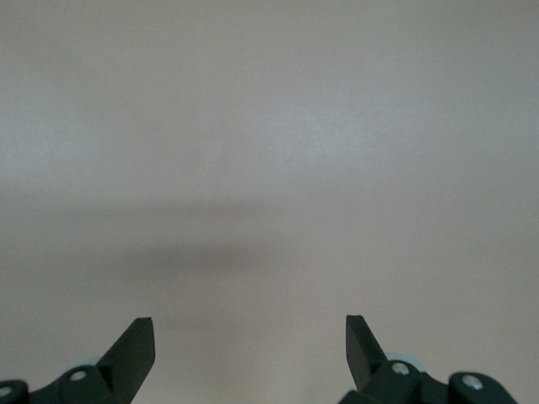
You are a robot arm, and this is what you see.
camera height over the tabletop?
59.5cm
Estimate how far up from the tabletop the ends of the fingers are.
44.0cm
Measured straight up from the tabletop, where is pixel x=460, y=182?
0.0cm
